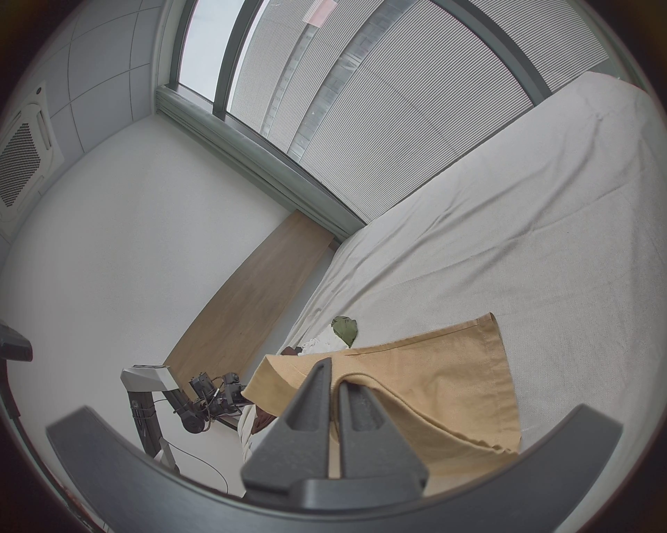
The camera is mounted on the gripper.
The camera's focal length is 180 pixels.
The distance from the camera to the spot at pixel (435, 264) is 0.407 metres.
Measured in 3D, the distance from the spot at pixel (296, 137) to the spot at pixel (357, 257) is 0.958 metres.
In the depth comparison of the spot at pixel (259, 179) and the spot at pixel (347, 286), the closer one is the spot at pixel (347, 286).
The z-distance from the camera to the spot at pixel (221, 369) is 0.795 metres.
